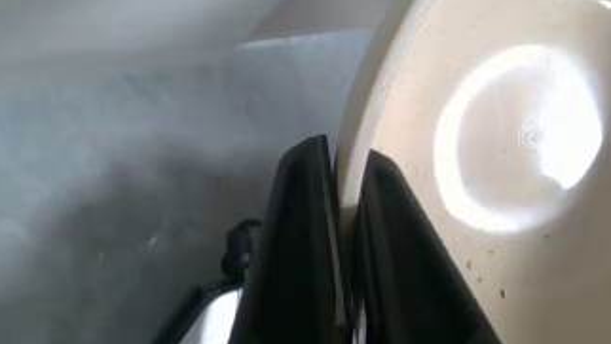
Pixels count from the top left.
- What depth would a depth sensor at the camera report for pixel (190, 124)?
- Around 78.1 cm.
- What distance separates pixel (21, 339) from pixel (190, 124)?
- Straight line: 32.1 cm.
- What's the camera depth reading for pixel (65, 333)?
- The camera is 70.8 cm from pixel (65, 333).
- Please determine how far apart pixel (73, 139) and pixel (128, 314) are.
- Straight line: 21.9 cm.
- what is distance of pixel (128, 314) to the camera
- The camera is 73.5 cm from pixel (128, 314).
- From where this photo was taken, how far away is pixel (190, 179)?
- About 77.6 cm from the camera.
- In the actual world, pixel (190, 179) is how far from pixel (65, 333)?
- 23.4 cm or so.
